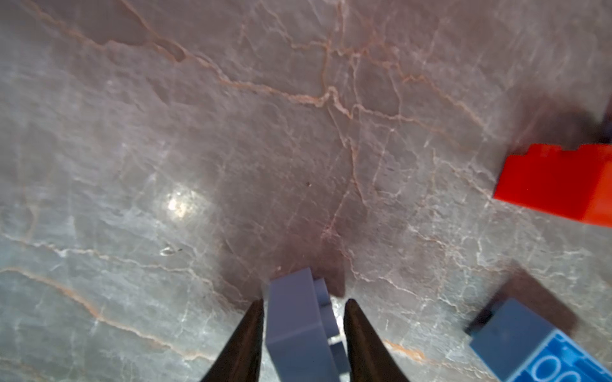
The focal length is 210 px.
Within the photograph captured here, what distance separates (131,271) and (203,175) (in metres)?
0.050

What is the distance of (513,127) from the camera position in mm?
94

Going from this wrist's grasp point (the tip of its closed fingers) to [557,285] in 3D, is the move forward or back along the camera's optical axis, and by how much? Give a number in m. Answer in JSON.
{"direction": "forward", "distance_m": 0.020}

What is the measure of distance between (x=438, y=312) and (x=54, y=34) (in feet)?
0.627

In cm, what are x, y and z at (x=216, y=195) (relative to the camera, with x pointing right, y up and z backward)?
(-3.6, -0.2, -8.8)

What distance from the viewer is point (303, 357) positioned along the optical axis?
70 mm

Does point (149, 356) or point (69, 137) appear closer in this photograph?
point (69, 137)

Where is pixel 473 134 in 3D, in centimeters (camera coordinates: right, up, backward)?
(7.3, 2.2, -9.3)

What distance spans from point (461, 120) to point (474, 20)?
0.115 ft

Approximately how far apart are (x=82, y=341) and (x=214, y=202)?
85 mm

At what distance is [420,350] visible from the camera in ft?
0.375

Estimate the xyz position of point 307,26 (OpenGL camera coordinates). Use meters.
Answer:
(0.001, 0.056, -0.079)

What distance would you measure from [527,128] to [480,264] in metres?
0.062

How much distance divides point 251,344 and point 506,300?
0.428ft

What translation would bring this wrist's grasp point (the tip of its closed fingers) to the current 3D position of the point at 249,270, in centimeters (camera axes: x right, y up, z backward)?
(-2.3, 1.7, -0.2)

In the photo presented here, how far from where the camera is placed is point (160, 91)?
79 millimetres

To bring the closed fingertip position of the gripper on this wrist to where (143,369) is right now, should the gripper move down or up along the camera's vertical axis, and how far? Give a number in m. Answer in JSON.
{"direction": "down", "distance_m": 0.028}

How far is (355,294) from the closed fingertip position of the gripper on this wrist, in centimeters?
2.8

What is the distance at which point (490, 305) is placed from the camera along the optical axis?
11.3 centimetres

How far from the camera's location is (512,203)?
0.092 metres

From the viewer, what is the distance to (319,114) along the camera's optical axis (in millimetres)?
86

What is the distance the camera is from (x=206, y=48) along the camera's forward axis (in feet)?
0.254

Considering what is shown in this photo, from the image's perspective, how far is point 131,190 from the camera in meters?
0.085
